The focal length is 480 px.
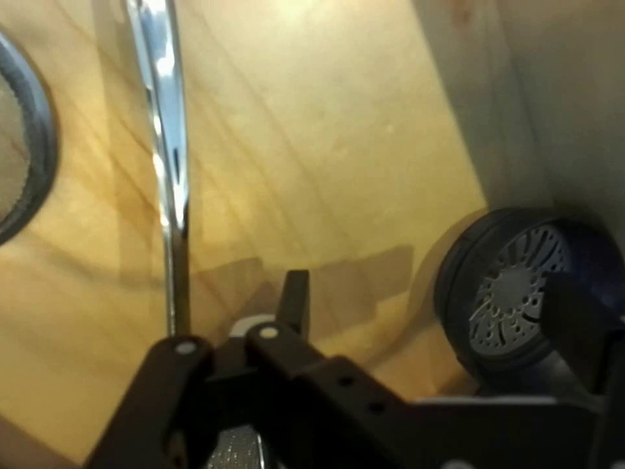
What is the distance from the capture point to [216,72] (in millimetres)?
149

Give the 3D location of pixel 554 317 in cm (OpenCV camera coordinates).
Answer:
(7.7, 2.7, 14.9)

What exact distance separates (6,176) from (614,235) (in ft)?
0.74

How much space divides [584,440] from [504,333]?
0.15m

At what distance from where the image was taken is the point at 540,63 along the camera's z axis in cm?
17.6

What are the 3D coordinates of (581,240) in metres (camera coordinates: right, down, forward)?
(0.120, 0.002, 0.208)

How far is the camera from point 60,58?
0.13m

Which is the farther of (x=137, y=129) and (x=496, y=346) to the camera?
(x=496, y=346)

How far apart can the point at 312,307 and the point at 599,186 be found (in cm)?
12.7

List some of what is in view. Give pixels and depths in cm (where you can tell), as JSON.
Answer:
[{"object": "mesh strainer", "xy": [39, 150]}, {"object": "small round black bowl", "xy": [518, 292], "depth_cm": 21.8}, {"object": "shiny metal handle", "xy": [170, 130], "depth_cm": 14.6}]

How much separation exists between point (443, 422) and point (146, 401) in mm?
56

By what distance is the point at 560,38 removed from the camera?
161 millimetres

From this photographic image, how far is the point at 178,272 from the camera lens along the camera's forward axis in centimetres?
16.3

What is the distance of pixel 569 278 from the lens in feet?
0.48

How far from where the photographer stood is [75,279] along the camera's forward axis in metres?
0.15

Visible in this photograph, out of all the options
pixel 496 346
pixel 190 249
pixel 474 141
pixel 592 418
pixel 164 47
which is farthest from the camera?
pixel 496 346

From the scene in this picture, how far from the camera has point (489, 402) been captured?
95 millimetres

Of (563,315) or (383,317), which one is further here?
(383,317)
